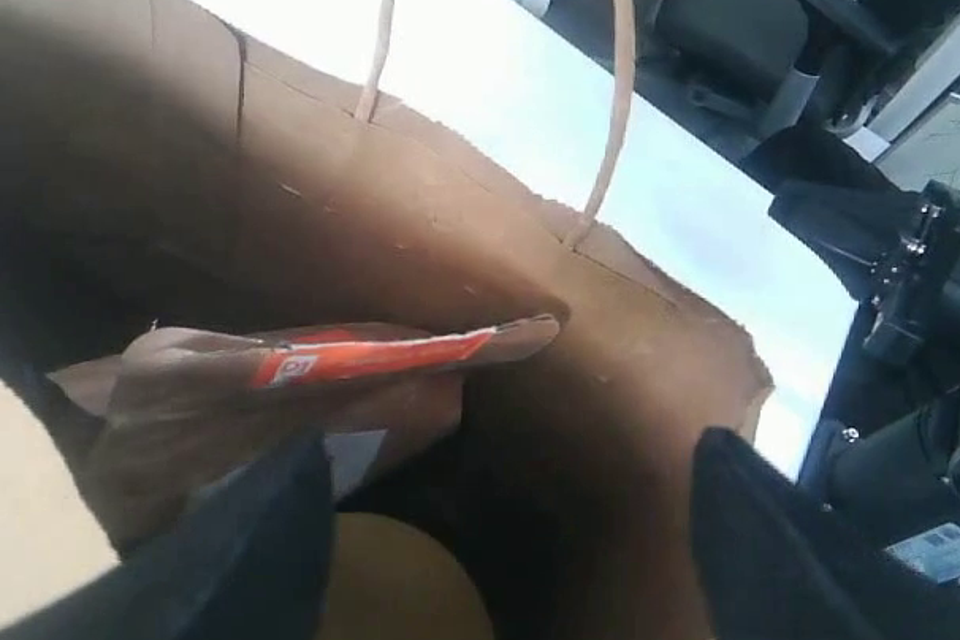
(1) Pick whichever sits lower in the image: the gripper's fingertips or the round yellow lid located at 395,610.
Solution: The round yellow lid located at 395,610
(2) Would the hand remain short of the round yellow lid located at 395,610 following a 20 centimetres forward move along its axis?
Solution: No
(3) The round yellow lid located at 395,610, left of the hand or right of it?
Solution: left
